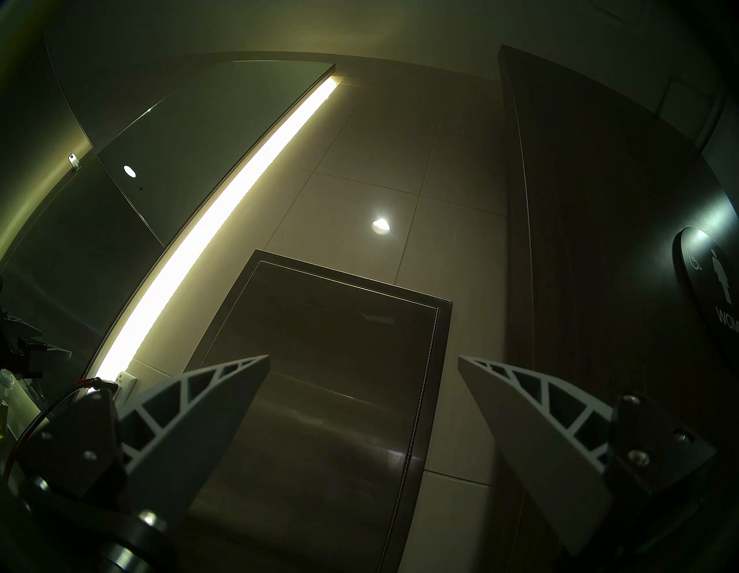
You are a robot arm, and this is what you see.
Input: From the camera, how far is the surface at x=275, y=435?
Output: 42.1cm
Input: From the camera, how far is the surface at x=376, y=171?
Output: 77.0cm
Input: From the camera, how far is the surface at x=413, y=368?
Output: 48.4cm
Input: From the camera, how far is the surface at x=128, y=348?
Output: 48.8cm
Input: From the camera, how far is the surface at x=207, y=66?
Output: 120.9cm
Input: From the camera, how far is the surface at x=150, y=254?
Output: 53.3cm
